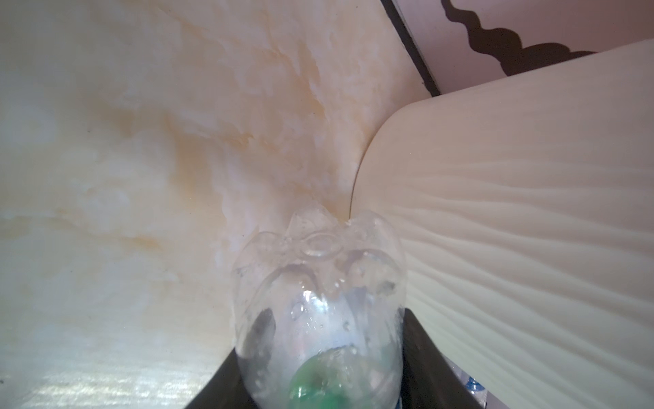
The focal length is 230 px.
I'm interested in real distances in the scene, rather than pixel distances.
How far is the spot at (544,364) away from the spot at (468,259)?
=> 1.9 inches
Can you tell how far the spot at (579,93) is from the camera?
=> 4.3 inches
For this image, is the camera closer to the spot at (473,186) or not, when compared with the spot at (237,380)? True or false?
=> false
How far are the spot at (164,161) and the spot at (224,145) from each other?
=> 1.3 inches
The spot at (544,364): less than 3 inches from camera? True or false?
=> false
